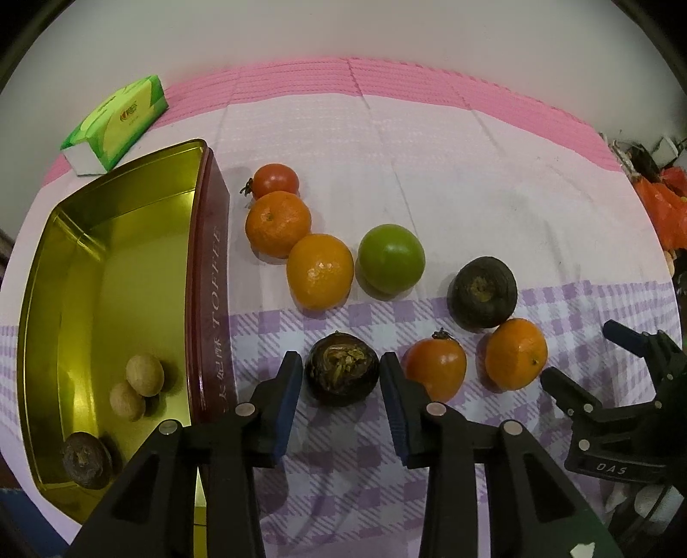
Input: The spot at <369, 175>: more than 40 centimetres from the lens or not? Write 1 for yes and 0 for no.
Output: 0
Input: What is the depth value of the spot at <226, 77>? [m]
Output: Somewhere near 0.262 metres.
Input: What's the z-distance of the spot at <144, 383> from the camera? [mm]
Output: 104 millimetres.
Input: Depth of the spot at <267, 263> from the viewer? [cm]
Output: It's about 15.5 centimetres away.
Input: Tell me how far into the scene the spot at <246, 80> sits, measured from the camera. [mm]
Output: Estimated at 254 millimetres.
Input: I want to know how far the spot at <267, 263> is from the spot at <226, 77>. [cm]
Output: Just about 33.6 centimetres.
